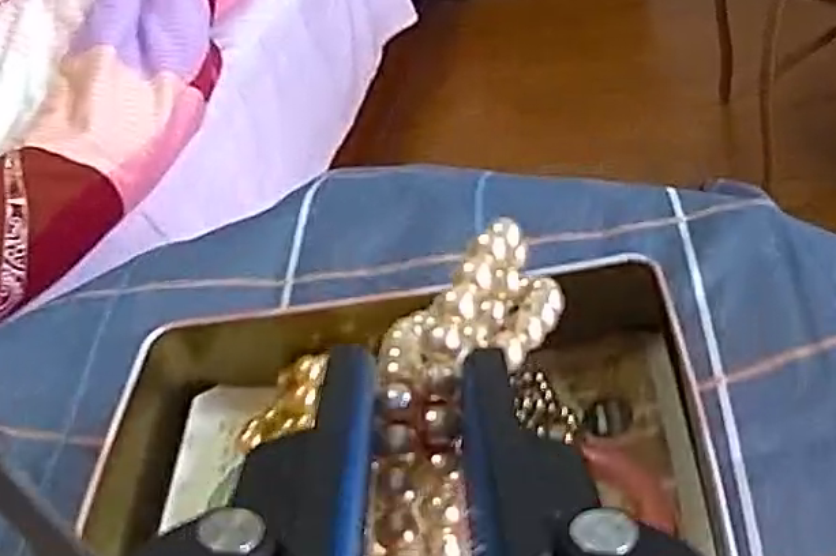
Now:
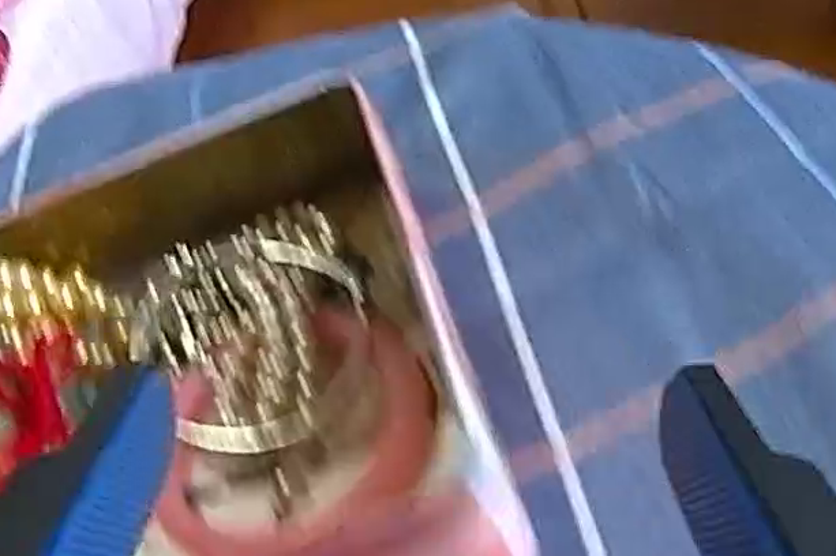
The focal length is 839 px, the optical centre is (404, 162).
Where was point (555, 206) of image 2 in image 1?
[784, 387]
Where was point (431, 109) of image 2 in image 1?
[693, 280]
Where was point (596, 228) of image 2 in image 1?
[815, 416]
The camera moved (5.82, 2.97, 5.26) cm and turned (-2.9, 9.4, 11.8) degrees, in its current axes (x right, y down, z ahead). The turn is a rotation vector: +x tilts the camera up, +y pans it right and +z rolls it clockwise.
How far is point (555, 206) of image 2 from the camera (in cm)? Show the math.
Match in image 1: (784, 387)
Lens distortion: too large to triangulate
Estimated depth ~ 23.5 cm
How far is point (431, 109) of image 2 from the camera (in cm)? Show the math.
Match in image 1: (693, 280)
Lens distortion: too large to triangulate
Estimated depth ~ 28.6 cm
